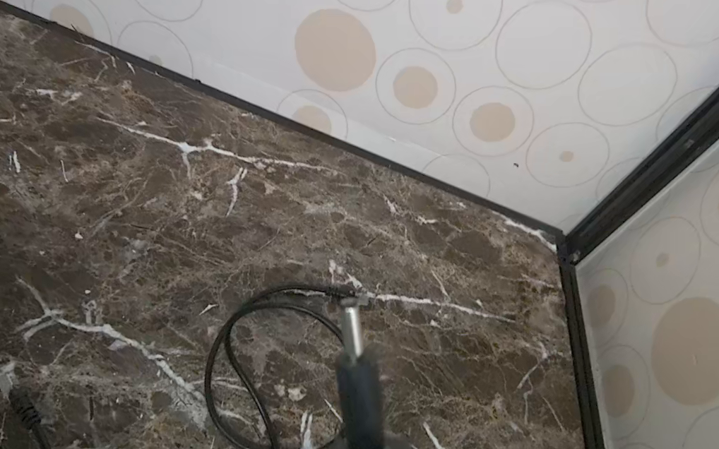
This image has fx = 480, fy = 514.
<question>How much distance separates the camera from the marble tabletop near (x=130, y=191)?</question>
<answer>49.4 centimetres</answer>
<question>How much distance separates the camera from the black barrel plug near (x=358, y=378)?</question>
<answer>8.8 centimetres</answer>
<question>How much distance separates the camera from point (x=359, y=273)?</question>
<answer>52.8 centimetres</answer>
<question>How much distance separates the camera from point (x=220, y=83)?</question>
<answer>64.5 centimetres</answer>
<question>How much distance separates the camera from point (x=272, y=35)?</question>
<answer>59.0 centimetres</answer>
